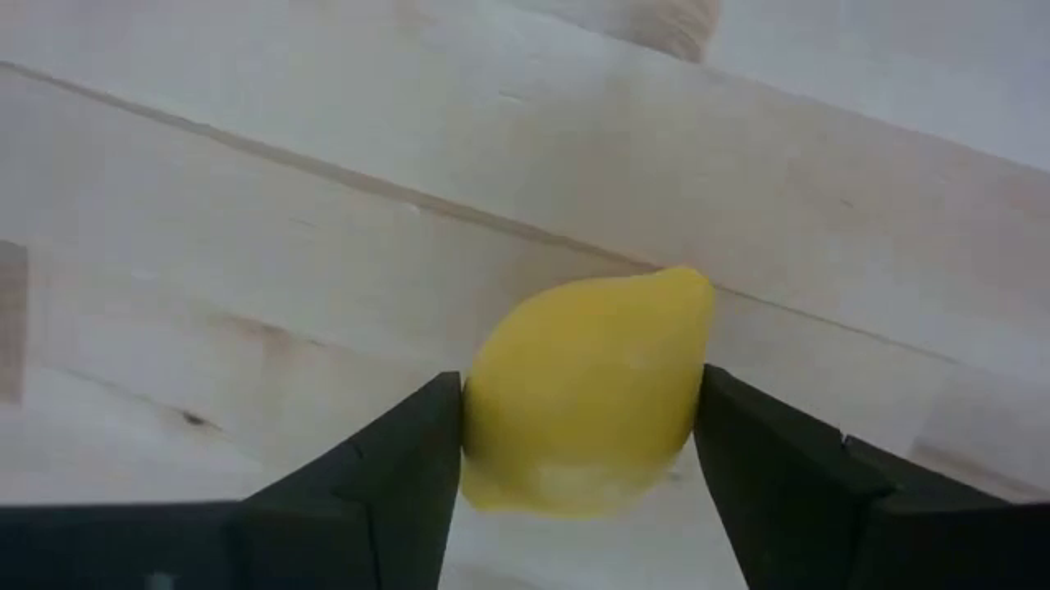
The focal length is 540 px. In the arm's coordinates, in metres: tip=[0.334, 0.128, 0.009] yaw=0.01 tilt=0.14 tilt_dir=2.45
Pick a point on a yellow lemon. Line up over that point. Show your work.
Yellow lemon: at (583, 390)
Going straight down, the gripper lands at: (579, 389)
Error right in the picture ~ 0.001 m
Error up in the picture ~ 0.009 m
Picture right, in the arm's axes = (cos(yaw), sin(yaw)) = (cos(0.01), sin(0.01)) = (1.000, 0.010)
Picture up, in the arm's axes = (-sin(yaw), cos(yaw)) = (-0.010, 1.000)
Move = error right * picture right + error up * picture up = 0.001 * (1.000, 0.010) + 0.009 * (-0.010, 1.000) = (0.001, 0.009) m
Target = tip + move = (0.334, 0.128) + (0.001, 0.009) = (0.335, 0.137) m
Distance to move = sqrt(0.001**2 + 0.009**2) = 0.009 m
Already lined up (within 0.02 m)? 0.009 < 0.02, so yes
